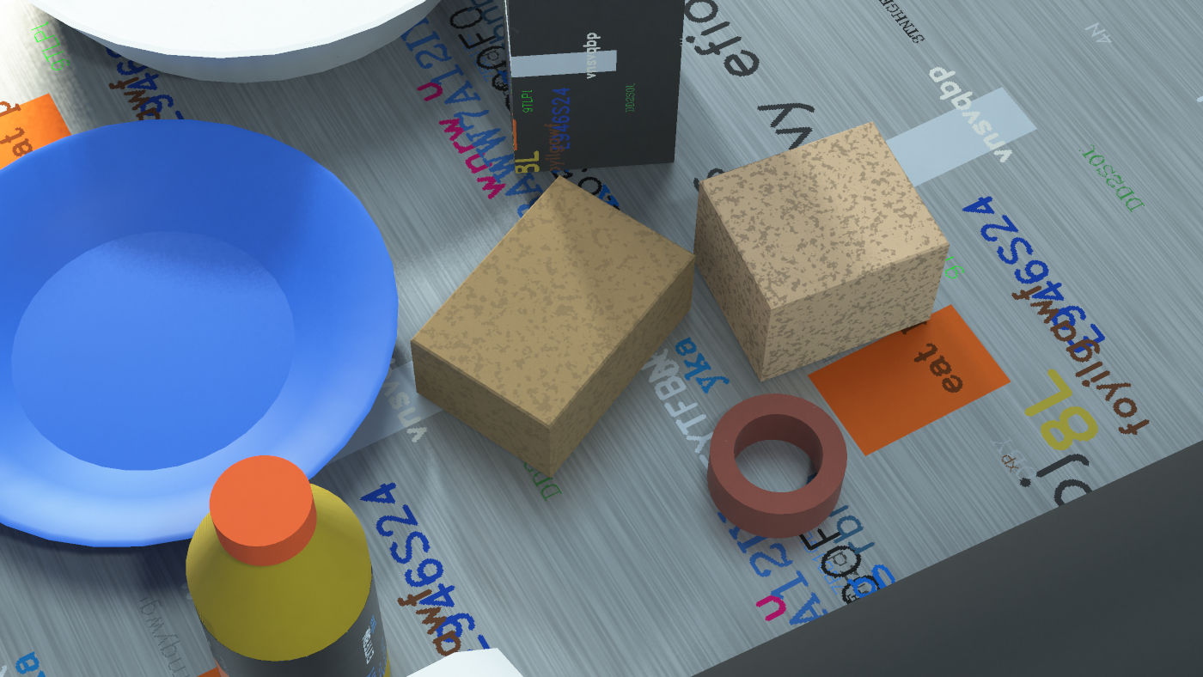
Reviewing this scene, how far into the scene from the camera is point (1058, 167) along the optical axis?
84.1cm

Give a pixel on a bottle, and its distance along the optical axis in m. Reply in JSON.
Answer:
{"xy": [284, 578], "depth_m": 0.621}

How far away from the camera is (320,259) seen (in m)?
0.800

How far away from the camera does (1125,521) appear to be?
0.367 metres

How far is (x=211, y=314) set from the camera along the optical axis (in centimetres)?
79.5

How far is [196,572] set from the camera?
636 mm

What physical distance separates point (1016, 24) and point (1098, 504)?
53.9cm

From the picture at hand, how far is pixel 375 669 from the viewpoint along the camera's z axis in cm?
69.2

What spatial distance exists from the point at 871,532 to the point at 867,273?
0.093 m

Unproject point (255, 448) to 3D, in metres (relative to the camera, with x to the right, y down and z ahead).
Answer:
(-0.126, 0.040, 0.760)

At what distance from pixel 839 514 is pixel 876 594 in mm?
378

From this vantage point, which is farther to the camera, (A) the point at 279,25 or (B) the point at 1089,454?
(A) the point at 279,25

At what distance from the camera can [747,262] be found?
0.753 meters

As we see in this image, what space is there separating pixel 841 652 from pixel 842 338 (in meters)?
0.423

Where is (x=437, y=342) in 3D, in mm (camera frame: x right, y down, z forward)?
(-59, 1, 750)

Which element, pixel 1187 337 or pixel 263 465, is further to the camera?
pixel 1187 337

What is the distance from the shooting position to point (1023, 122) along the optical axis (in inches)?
33.60
